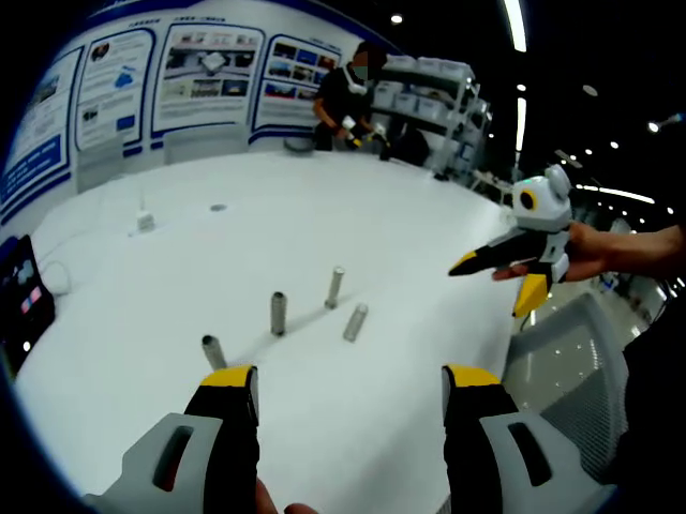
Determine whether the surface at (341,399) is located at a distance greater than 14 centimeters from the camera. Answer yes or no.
Yes
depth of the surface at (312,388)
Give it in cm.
19.1 centimeters
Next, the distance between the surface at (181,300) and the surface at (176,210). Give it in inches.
11.5 inches
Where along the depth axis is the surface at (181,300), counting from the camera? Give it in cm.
22.9 centimeters
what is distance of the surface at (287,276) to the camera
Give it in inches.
12.3 inches
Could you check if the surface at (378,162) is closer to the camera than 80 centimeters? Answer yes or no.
No
